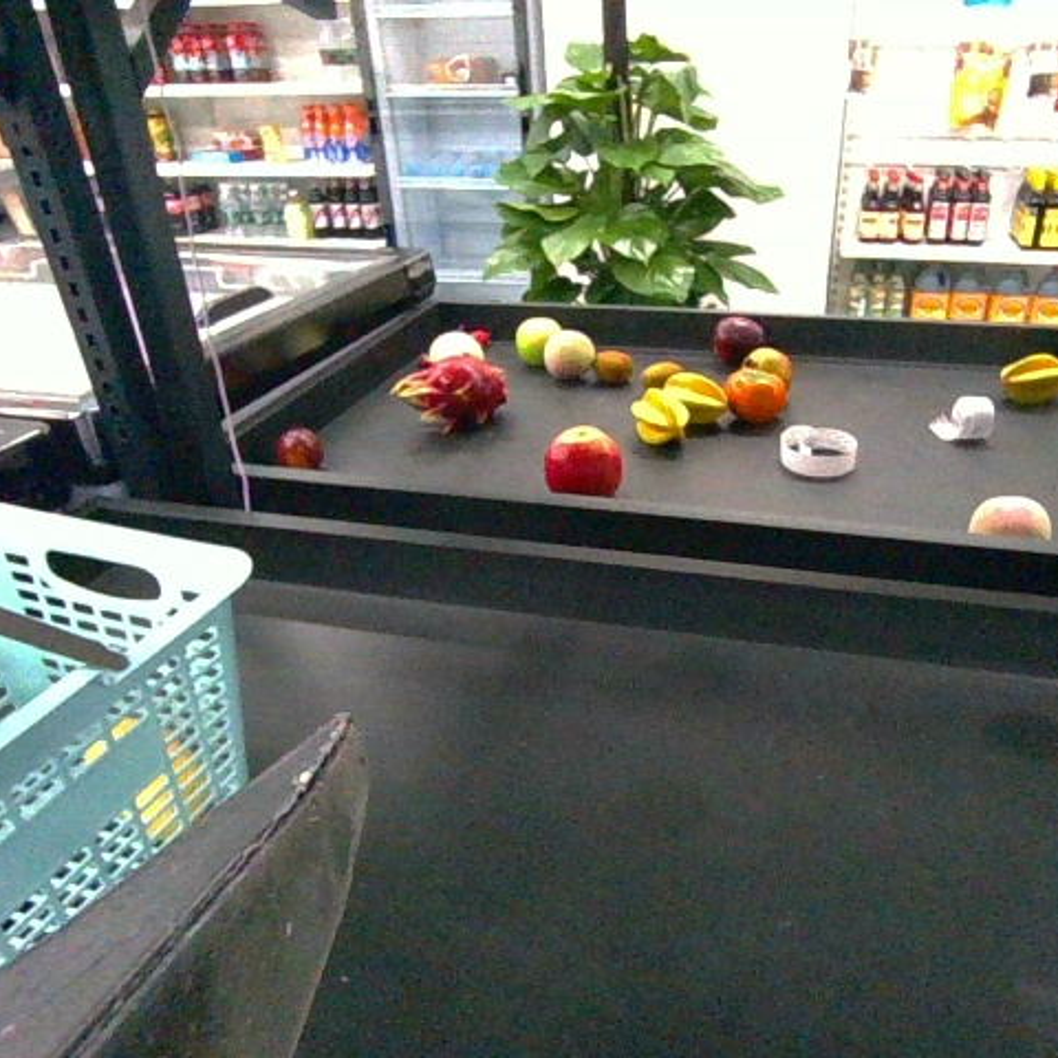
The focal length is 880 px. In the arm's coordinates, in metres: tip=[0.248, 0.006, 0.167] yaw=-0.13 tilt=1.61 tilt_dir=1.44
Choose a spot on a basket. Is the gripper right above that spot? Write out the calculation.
Basket: pixel (60, 686)
Going straight down, the gripper lands: below the picture
Offset right in the picture ≈ -0.292 m
Offset up in the picture ≈ 0.263 m
Picture right, in the arm's axes = (cos(yaw), sin(yaw)) = (cos(-0.13), sin(-0.13)) = (0.992, -0.130)
Picture up, in the arm's axes = (-sin(yaw), cos(yaw)) = (0.130, 0.992)
Move = offset right · picture right + offset up · picture up = -0.292 · (0.992, -0.130) + 0.263 · (0.130, 0.992) = (-0.255, 0.299) m
Target = tip + move = (0.248, 0.006) + (-0.255, 0.299) = (-0.007, 0.305) m
Length of the move = √((-0.255)² + 0.299²) = 0.393 m
Lined up (within 0.02 m)? 0.393 ≥ 0.02, so no
